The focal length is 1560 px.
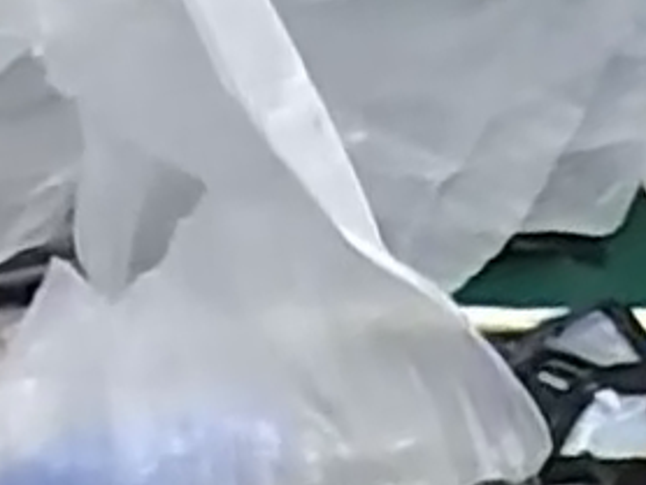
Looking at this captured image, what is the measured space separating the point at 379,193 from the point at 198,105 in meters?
0.086

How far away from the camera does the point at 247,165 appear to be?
38.2 cm

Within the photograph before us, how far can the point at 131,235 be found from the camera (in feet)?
1.318

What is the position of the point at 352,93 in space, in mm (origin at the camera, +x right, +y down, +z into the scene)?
(8, -41, 426)

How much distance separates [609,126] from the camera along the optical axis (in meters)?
0.436

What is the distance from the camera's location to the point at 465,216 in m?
0.430

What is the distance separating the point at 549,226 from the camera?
459mm

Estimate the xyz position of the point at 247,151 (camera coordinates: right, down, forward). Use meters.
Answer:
(-0.018, -0.022, 0.379)

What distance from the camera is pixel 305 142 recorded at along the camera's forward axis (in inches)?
13.18

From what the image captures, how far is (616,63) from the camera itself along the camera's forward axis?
44.2 cm

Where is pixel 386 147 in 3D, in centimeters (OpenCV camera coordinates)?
(1.8, -2.7, 43.5)

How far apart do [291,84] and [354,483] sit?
8.6 cm

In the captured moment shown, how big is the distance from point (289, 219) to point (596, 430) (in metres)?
0.091

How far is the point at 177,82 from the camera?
0.359 meters

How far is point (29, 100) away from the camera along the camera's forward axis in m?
0.397
